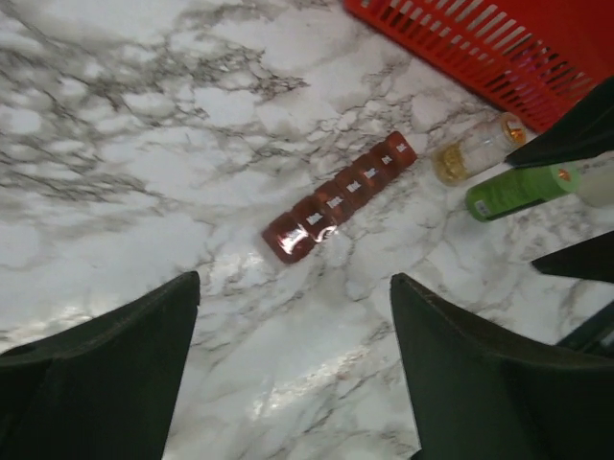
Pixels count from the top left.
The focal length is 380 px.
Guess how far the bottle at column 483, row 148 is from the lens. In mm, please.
396
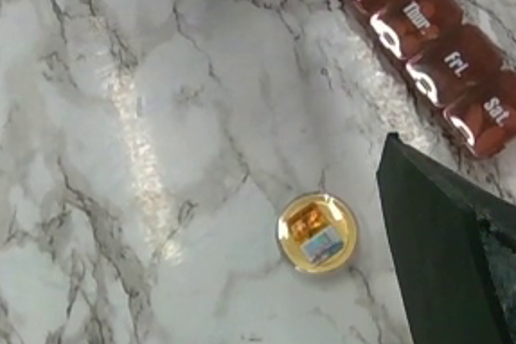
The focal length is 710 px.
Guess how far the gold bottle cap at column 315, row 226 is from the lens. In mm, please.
333
